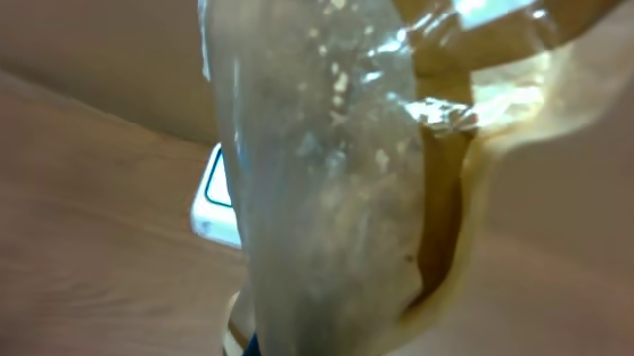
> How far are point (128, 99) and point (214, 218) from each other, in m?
The distance from point (128, 99) to point (214, 218) is 0.275 m.
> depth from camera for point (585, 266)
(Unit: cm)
From where the picture was taken, point (585, 266) is about 52.6 cm away.
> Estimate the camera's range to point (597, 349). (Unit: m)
From the viewpoint of this photo, point (597, 349) is 0.464 m away.
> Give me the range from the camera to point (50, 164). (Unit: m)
The camera is separated from point (50, 164) by 0.578 m.
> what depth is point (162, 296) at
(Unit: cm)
The camera is separated from point (162, 296) by 47.5 cm.
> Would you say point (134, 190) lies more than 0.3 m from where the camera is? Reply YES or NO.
YES
